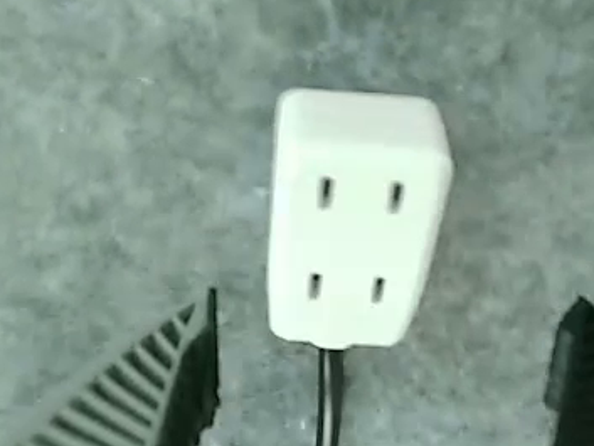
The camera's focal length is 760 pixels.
<question>Across, is the white outlet socket bigger than 7.3 cm?</question>
<answer>no</answer>
<question>how long is the white outlet socket</question>
<answer>around 4.9 cm</answer>
<question>What depth does the camera see the white outlet socket at?</question>
<answer>around 13.4 cm</answer>
